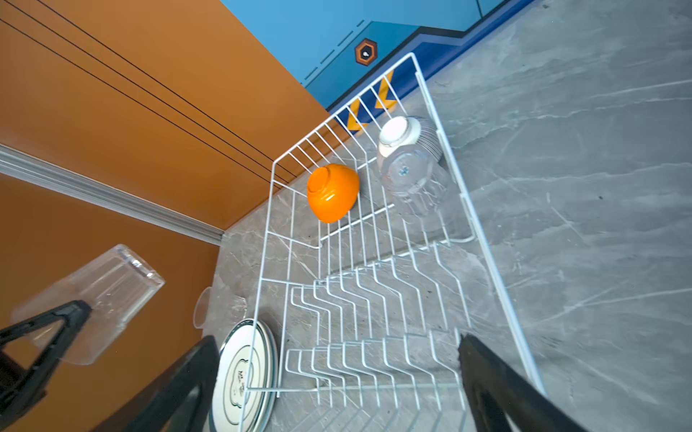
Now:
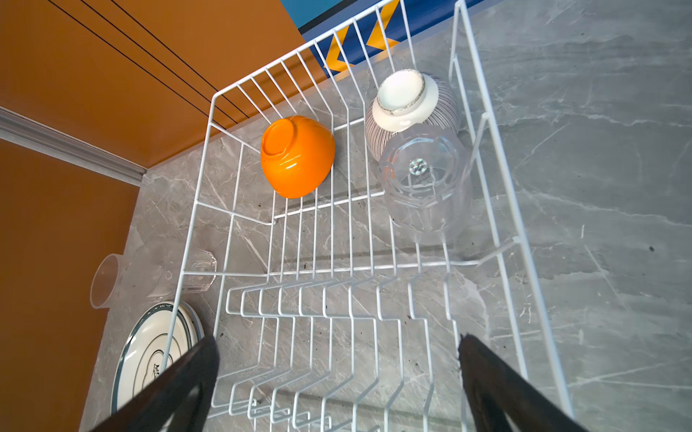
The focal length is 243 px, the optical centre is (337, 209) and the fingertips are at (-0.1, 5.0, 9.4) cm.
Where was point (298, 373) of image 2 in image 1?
[349, 356]
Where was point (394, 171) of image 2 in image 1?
[391, 177]
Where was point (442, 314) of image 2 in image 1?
[454, 284]
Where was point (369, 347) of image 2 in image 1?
[401, 322]
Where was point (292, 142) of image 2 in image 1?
[328, 181]
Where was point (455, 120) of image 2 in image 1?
[437, 142]
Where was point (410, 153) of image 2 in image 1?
[398, 164]
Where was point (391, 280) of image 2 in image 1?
[412, 267]
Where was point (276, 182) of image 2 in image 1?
[319, 212]
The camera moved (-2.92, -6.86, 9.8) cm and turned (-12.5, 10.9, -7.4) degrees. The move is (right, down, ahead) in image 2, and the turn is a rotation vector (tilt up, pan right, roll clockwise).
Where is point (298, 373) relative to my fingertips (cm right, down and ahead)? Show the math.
In image 1: (349, 356)
Lens distortion: small
Corrected for the turn = (349, 356) rotated by (12.5, -10.9, 7.4) degrees = (289, 290)
Shift in y = 290 - 373 = -83 px
Pixels from centre = 290 - 209 = 81 px
Depth = (focal length * move down - pixels from centre * move ahead) / shift = (243 * (-6.86) - 81 * 9.8) / (-83) = (-1666.98 - 793.8) / (-83) = -2460.78 / (-83) = 29.6 cm
Right of the camera: about -4.8 cm
Down from the camera: about 18.8 cm
From the fingertips = (right, down, depth) - fingertips = (-4.8, 18.8, 29.6) - (-0.1, 5.0, 9.4) = (-4.7, 13.8, 20.2) cm
Between the fingers? no
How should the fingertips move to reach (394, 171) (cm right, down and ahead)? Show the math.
In image 1: (391, 177)
Lens distortion: small
Corrected for the turn = (391, 177) rotated by (12.5, -10.9, 7.4) degrees = (353, 127)
Shift in y = 127 - 171 = -44 px
Pixels from centre = 127 - 209 = -82 px
Depth = (focal length * move down - pixels from centre * move ahead) / shift = (243 * (-6.86) - (-82) * 9.8) / (-44) = (-1666.98 - (-803.6)) / (-44) = -863.38 / (-44) = 19.6 cm
Right of the camera: about 4.6 cm
Down from the camera: about -2.9 cm
From the fingertips = (right, down, depth) - fingertips = (4.6, -2.9, 19.6) - (-0.1, 5.0, 9.4) = (4.7, -7.9, 10.2) cm
Between the fingers? no
